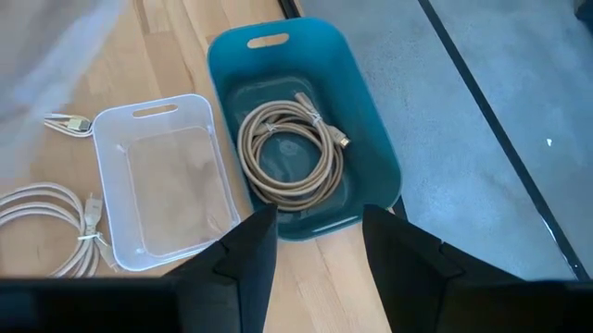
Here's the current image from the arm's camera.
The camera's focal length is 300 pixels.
In the photo, the teal bin at (364, 165) is found to the right of the gripper.
The remaining forward travel before the fingers are even with the teal bin at (364, 165) is 310 millimeters.
